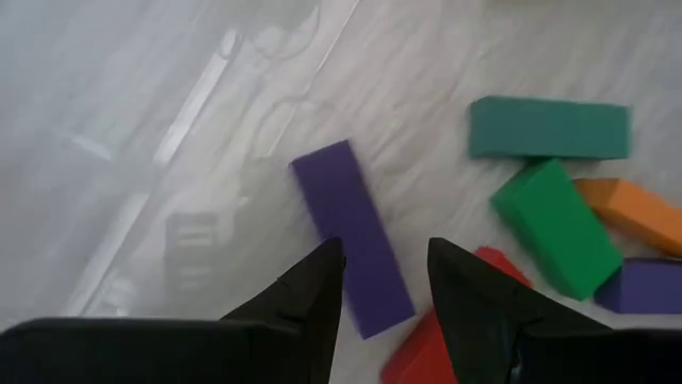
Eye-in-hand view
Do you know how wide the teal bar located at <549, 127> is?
My estimate is 2.5 cm.
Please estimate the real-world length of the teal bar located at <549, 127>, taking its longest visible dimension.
7.6 cm.
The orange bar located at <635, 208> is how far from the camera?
Estimated at 15.1 cm.
